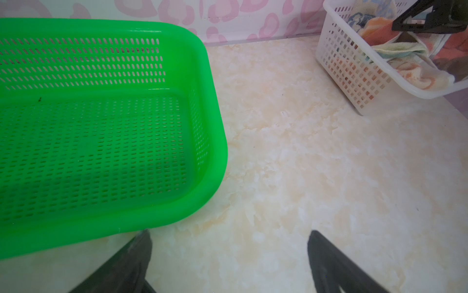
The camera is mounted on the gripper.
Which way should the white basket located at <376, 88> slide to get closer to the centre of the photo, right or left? Left.
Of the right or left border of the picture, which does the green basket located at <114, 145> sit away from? Right.
